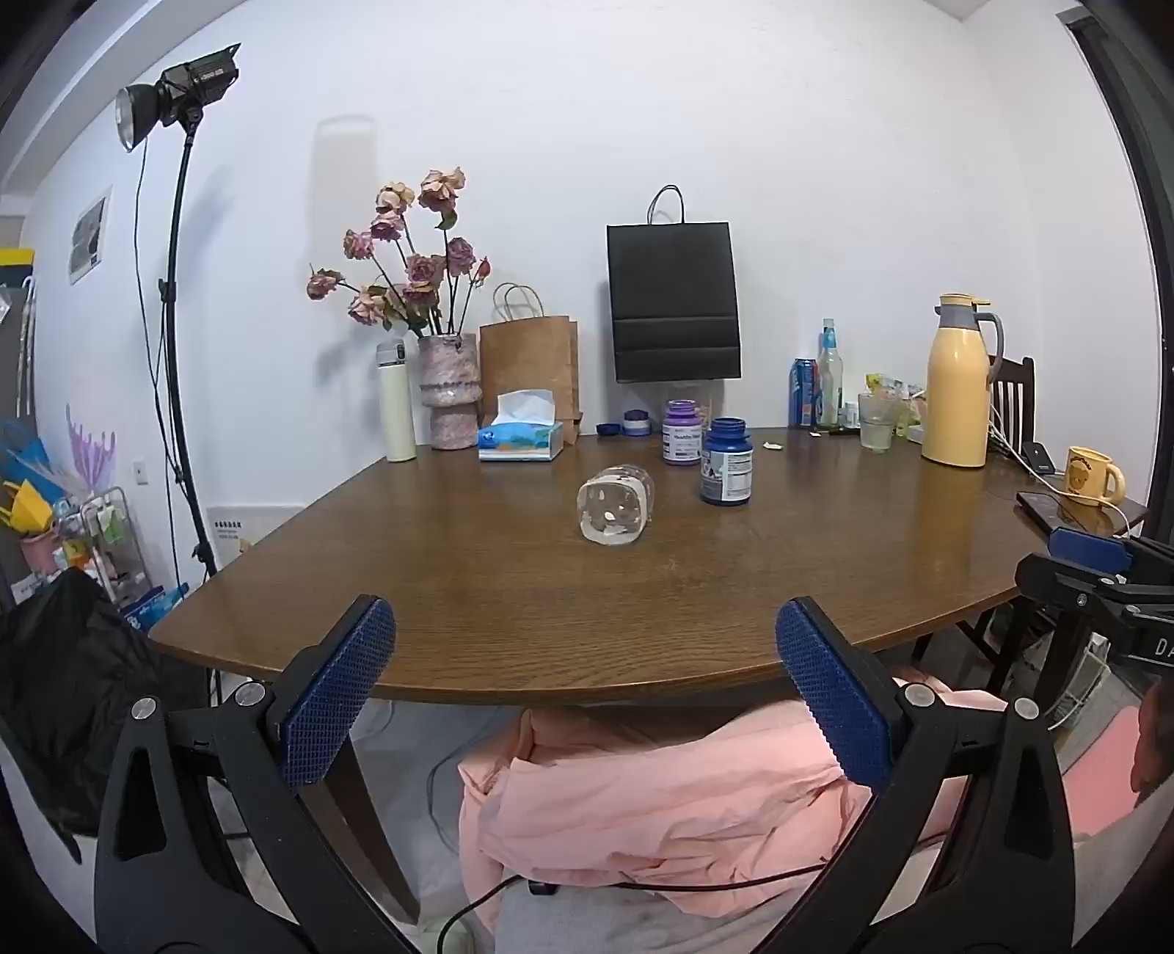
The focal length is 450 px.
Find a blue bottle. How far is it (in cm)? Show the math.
Pixel: (727, 452)
Edges: (726, 417), (726, 505)
Size in pixels = 505 - 417 = 88 px
Actual size ≈ 10.3 cm
Distance = focal length × actual size / size in pixels = 450 × 10.3 / 88 = 52.7 cm
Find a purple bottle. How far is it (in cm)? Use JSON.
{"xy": [682, 428], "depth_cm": 69.5}
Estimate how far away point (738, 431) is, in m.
0.506
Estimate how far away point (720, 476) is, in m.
0.514
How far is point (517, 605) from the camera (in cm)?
33.9
